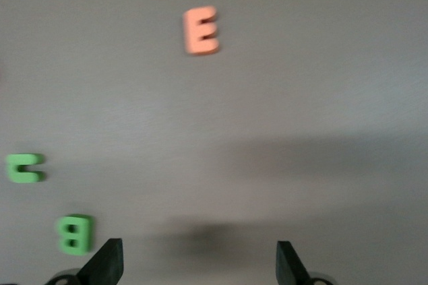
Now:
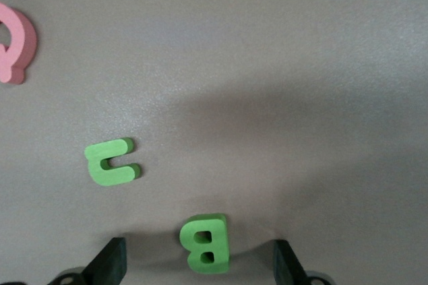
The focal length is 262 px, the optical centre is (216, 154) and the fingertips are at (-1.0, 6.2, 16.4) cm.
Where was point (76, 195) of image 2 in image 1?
out of view
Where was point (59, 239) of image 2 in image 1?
out of view
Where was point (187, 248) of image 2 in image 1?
[58, 234]
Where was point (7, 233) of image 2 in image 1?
out of view
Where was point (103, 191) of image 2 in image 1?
[16, 186]
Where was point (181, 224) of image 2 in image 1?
[59, 218]
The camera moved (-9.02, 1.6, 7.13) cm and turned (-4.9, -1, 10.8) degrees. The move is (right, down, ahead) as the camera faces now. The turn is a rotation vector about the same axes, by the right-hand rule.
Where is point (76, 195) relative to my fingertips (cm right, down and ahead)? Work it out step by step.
Match in image 1: out of view, so can't triangulate
Estimated depth ≈ 14.7 cm
Right of the camera = (x - centre x) × depth / focal length = (76 - 216) × 14.7 / 262 = -7.9 cm
Down from the camera = (y - centre y) × depth / focal length = (195 - 154) × 14.7 / 262 = 2.3 cm
From the fingertips = (right, down, depth) - fingertips = (-7.9, 2.3, 14.7) - (-1.0, 6.2, 16.4) = (-6.9, -3.9, -1.7) cm
Is that point where the fingertips would close? no
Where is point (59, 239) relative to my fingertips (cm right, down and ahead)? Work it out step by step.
Match in image 1: out of view, so can't triangulate
Estimated depth ≈ 15.2 cm
Right of the camera = (x - centre x) × depth / focal length = (59 - 216) × 15.2 / 262 = -9.1 cm
Down from the camera = (y - centre y) × depth / focal length = (239 - 154) × 15.2 / 262 = 4.9 cm
From the fingertips = (right, down, depth) - fingertips = (-9.1, 4.9, 15.2) - (-1.0, 6.2, 16.4) = (-8.1, -1.3, -1.2) cm
Is that point where the fingertips would close? no
